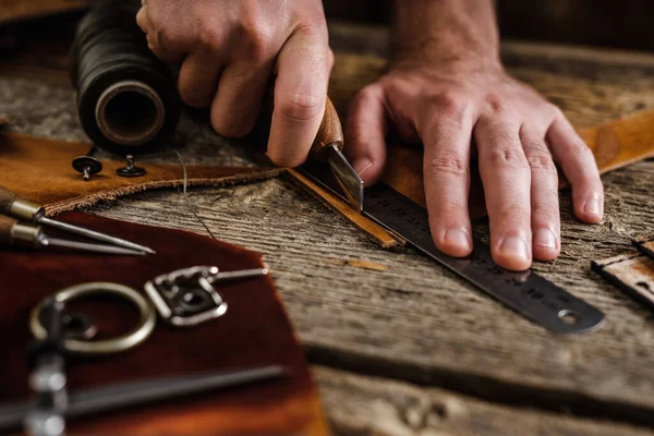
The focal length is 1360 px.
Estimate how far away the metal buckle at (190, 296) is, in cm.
55.0
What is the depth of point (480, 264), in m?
0.581
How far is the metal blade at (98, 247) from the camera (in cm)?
57.8
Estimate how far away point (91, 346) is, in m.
0.530
